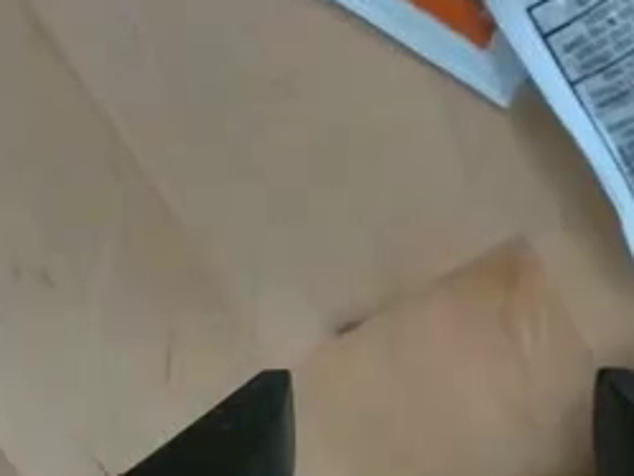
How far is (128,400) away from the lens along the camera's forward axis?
133 mm

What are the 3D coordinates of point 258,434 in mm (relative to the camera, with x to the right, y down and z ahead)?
(-6, 20, 85)

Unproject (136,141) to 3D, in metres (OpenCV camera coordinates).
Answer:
(-0.026, -0.014, 0.124)

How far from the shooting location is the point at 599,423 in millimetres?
102

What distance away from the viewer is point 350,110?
0.402ft

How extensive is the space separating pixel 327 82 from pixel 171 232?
3.2 cm

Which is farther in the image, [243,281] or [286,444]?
[243,281]

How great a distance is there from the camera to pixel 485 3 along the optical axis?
0.12 meters

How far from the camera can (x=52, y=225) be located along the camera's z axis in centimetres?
12.6

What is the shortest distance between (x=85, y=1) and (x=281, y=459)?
69 mm

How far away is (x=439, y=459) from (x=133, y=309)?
0.181 feet

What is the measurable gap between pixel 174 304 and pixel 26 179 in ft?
0.09

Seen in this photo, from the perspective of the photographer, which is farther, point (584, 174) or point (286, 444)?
point (584, 174)

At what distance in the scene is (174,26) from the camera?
12.0cm

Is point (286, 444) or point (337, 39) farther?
point (337, 39)

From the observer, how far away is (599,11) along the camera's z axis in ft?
0.38

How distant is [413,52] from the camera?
0.12 metres

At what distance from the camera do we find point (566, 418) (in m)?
0.13

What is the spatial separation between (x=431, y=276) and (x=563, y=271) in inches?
0.82

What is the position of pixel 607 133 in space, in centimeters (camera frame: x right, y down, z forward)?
(4.3, -1.6, 12.1)
